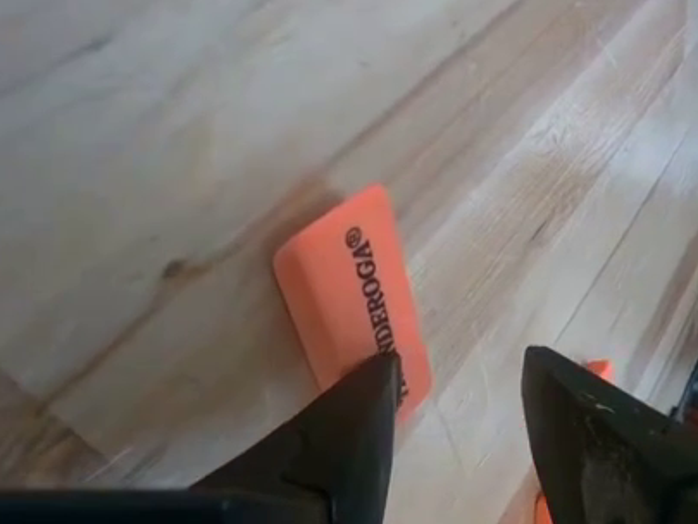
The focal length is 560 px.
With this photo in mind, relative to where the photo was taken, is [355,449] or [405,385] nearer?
[355,449]

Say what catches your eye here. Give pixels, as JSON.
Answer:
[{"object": "orange eraser", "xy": [354, 295]}]

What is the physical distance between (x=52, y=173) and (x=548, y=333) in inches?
6.16

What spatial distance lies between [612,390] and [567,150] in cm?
9.3

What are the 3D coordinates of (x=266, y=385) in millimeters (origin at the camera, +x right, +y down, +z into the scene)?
(-14, 22, 99)

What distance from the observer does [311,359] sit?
0.105 metres

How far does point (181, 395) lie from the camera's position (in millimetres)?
88

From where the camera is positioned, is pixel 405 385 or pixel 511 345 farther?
pixel 511 345

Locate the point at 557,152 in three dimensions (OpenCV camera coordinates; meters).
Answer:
(0.058, -0.031, 0.151)

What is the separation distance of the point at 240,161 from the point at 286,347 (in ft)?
0.112

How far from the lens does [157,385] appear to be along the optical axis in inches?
3.33

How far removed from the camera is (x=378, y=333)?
0.352 ft

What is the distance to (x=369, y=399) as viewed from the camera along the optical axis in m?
0.082

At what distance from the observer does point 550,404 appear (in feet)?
0.280

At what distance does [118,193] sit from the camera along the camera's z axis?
73mm

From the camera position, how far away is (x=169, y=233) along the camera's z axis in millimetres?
79

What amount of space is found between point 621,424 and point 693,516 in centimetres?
1.9

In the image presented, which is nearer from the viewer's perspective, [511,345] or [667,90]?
[511,345]
